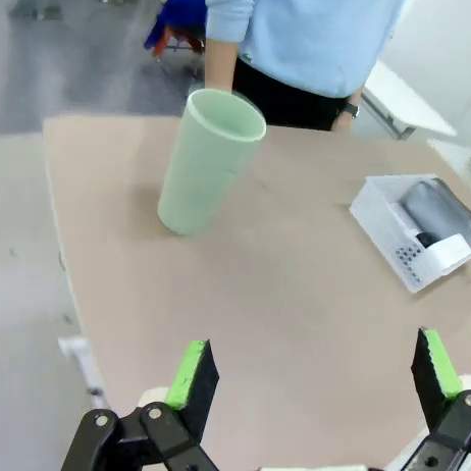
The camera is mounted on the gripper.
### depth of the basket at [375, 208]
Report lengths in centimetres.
61.4 centimetres

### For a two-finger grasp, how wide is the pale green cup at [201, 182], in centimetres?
7.3 centimetres

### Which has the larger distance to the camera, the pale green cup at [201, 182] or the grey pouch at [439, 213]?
the grey pouch

